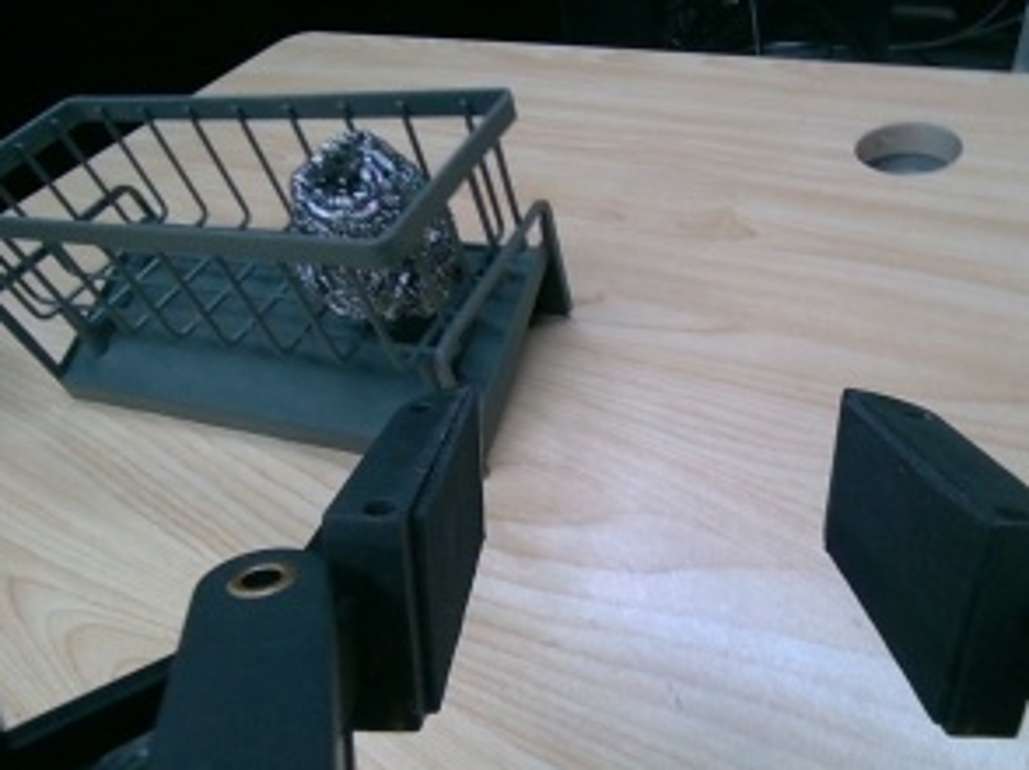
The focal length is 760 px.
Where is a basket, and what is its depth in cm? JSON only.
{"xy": [113, 323], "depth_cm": 35.2}
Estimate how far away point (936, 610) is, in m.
0.080
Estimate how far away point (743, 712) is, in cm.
20.9
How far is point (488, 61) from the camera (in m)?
0.538
